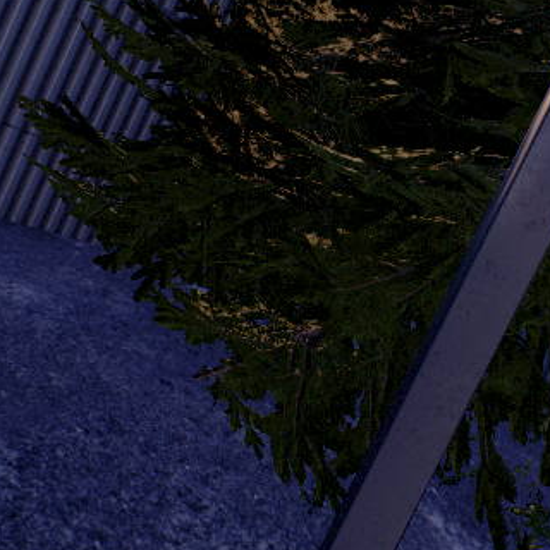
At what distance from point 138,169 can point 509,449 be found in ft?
17.0

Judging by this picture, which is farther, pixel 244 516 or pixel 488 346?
pixel 244 516

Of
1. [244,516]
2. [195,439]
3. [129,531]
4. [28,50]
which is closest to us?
[129,531]

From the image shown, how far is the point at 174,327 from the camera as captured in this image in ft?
10.3

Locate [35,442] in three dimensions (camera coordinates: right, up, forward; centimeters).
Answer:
(-124, -85, 315)

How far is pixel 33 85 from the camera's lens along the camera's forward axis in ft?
19.1

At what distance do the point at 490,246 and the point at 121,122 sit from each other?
563 centimetres

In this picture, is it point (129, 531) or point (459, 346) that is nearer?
point (459, 346)

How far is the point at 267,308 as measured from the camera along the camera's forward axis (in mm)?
3905

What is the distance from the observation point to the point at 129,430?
3.61m

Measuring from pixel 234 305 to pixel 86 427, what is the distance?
113cm

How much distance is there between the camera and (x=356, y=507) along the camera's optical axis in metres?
1.75

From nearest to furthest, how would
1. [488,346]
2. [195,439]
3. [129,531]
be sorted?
[488,346], [129,531], [195,439]

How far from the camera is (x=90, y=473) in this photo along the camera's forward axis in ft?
10.2

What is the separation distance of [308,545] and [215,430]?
41.3 inches

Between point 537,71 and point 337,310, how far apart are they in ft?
7.91

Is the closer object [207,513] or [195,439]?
[207,513]

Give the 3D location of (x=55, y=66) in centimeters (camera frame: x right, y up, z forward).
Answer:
(-229, 224, 582)

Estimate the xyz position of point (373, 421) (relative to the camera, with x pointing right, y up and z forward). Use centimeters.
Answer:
(63, -90, 352)

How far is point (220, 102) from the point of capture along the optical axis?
3.82m

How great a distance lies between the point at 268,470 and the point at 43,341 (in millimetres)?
1834

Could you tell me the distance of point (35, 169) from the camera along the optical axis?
6172 millimetres

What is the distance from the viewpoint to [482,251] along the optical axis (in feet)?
5.16
